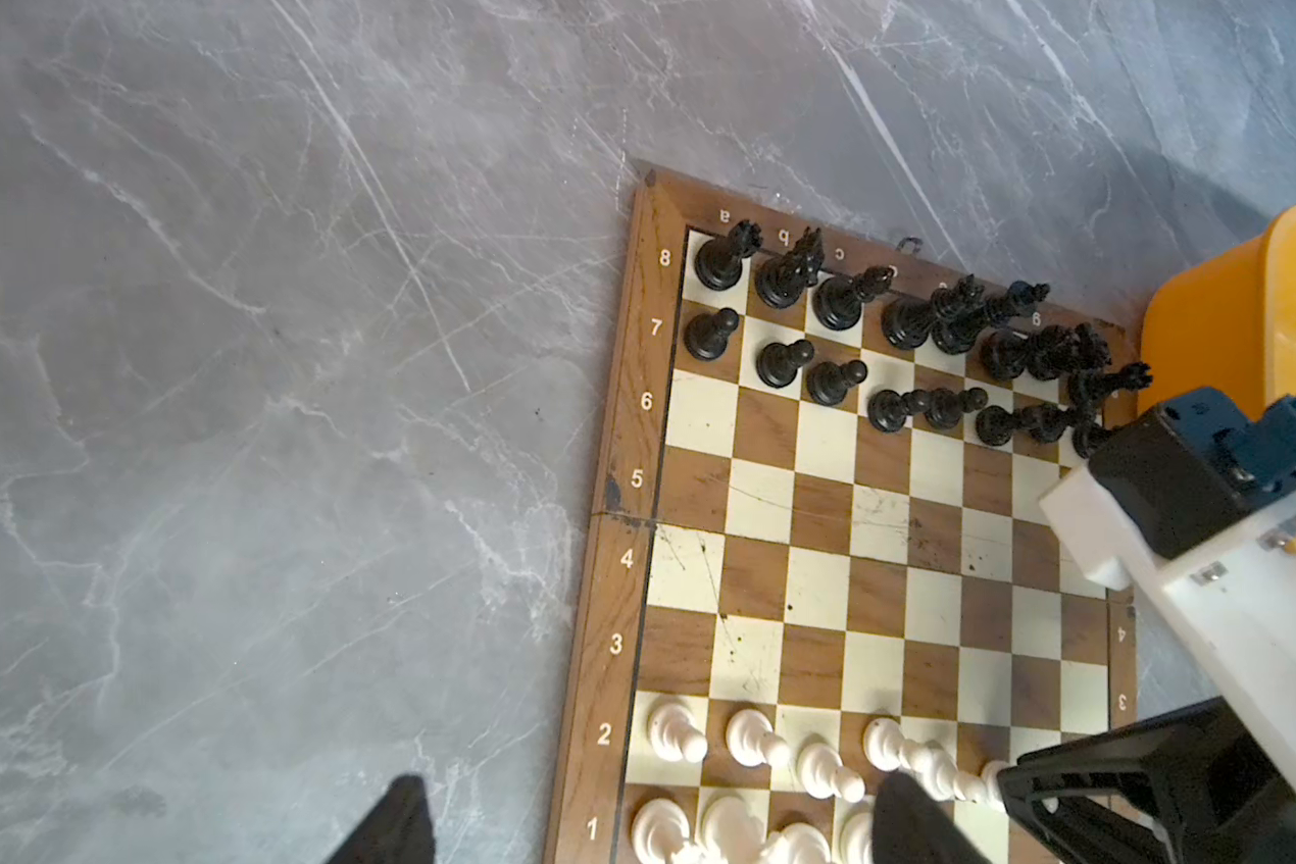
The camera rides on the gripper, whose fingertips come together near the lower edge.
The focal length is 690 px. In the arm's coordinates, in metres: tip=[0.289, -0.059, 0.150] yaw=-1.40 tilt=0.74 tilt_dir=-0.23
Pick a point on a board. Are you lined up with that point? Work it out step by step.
Board: pixel (834, 573)
Where the gripper would land if lowered vertically: (504, 682)
Gap right in the image ≈ 0.115 m
Gap up in the image ≈ 0.032 m
Image right, in the arm's axes = (cos(yaw), sin(yaw)) = (cos(-1.40), sin(-1.40)) = (0.170, -0.985)
Image up, in the arm's axes = (-sin(yaw), cos(yaw)) = (0.985, 0.170)
Move = gap right × image right + gap up × image up = 0.115 × (0.170, -0.985) + 0.032 × (0.985, 0.170) = (0.051, -0.108) m
Goal = tip + move = (0.289, -0.059) + (0.051, -0.108) = (0.340, -0.167) m
Distance to move = √(0.051² + (-0.108)²) = 0.119 m
Lined up (within 0.02 m)? 0.119 ≥ 0.02, so no
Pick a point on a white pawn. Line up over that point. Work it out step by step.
White pawn: pixel (758, 748)
Where the gripper would land if lowered vertically: (504, 682)
Gap right in the image ≈ 0.076 m
Gap up in the image ≈ -0.019 m
Image right, in the arm's axes = (cos(yaw), sin(yaw)) = (cos(-1.40), sin(-1.40)) = (0.170, -0.985)
Image up, in the arm's axes = (-sin(yaw), cos(yaw)) = (0.985, 0.170)
Move = gap right × image right + gap up × image up = 0.076 × (0.170, -0.985) + (-0.019) × (0.985, 0.170) = (-0.006, -0.078) m
Goal = tip + move = (0.289, -0.059) + (-0.006, -0.078) = (0.283, -0.137) m
Distance to move = √((-0.006)² + (-0.078)²) = 0.078 m
Lined up before moving (within 0.02 m)? 0.078 ≥ 0.02, so no
